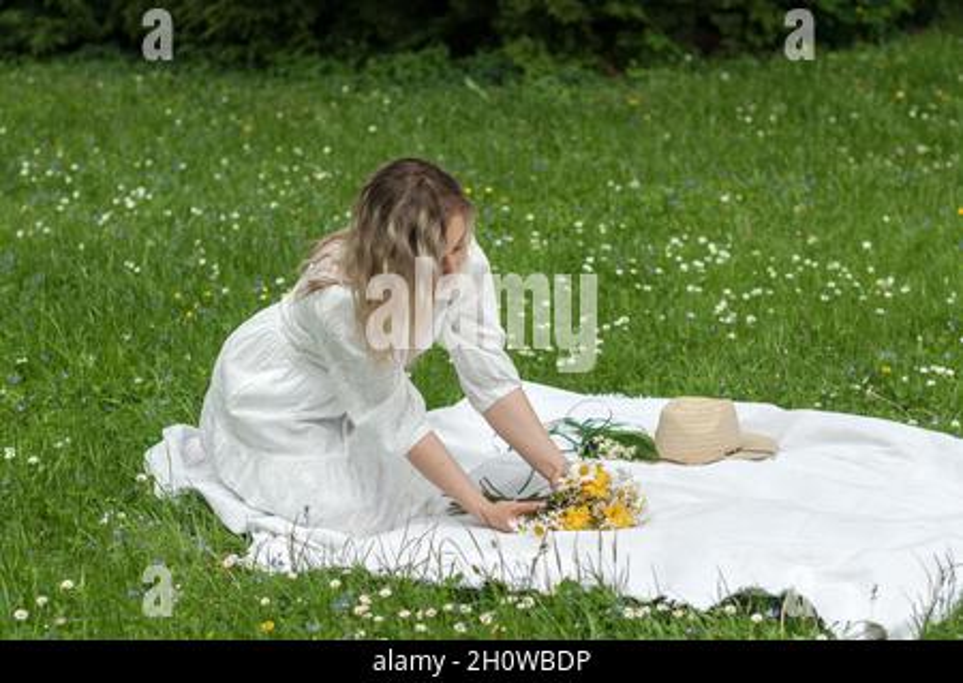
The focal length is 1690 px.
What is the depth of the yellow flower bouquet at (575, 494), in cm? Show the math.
Opposite edges: (520, 524), (642, 517)
Physical size ≈ 32.4 cm
Size in pixels = √((642 - 520)² + (524 - 517)²) = 122 px
Depth = focal length × physical size / size in pixels = 1690 × 32.4 / 122 = 448.8 cm
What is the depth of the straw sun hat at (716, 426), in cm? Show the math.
Opposite edges: (653, 441), (776, 442)
Physical size ≈ 37.2 cm
Size in pixels = √((776 - 653)² + (442 - 441)²) = 123 px
Depth = focal length × physical size / size in pixels = 1690 × 37.2 / 123 = 511.1 cm
